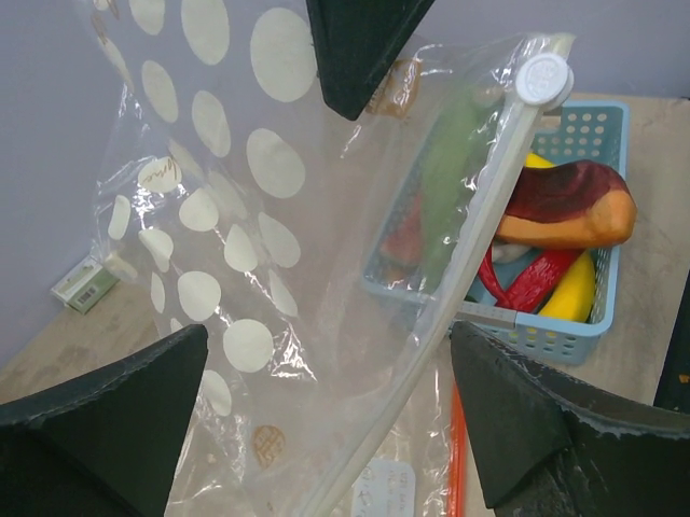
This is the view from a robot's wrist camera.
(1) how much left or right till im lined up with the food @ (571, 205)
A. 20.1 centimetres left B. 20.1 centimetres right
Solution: B.
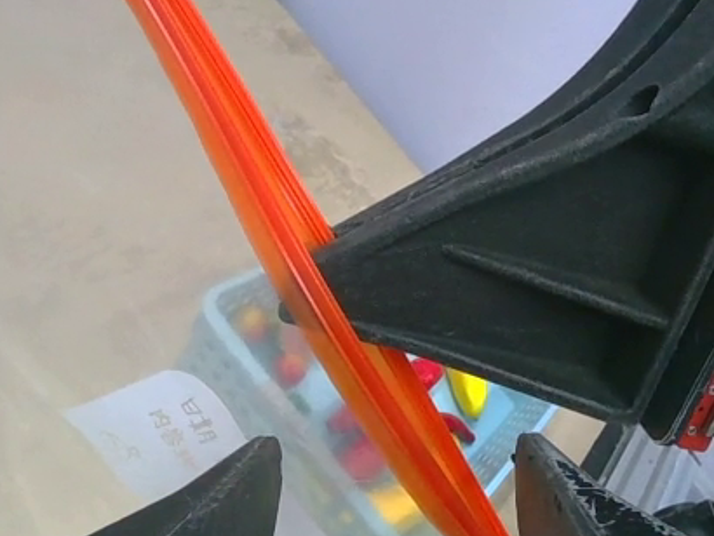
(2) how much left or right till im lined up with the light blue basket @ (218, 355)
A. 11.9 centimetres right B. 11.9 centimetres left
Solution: B.
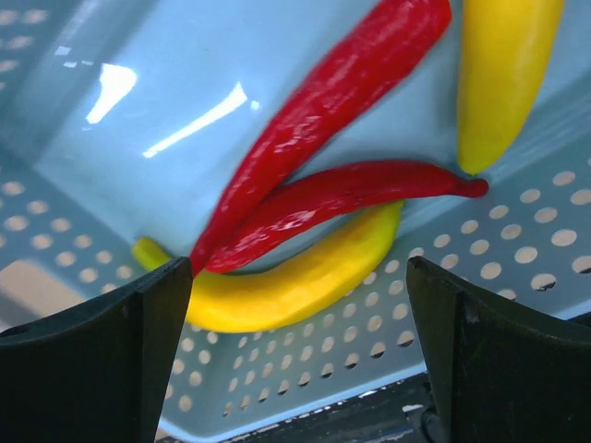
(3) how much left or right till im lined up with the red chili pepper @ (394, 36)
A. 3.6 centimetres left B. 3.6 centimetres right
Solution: B.
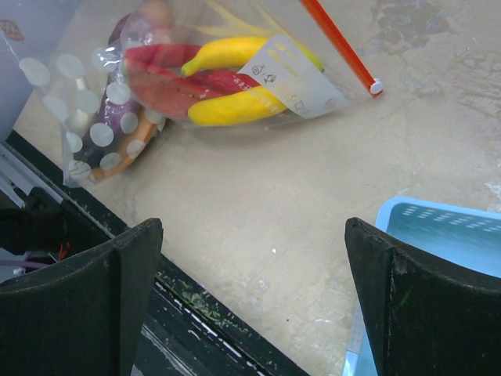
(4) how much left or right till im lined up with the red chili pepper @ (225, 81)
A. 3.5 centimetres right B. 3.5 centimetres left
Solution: B.
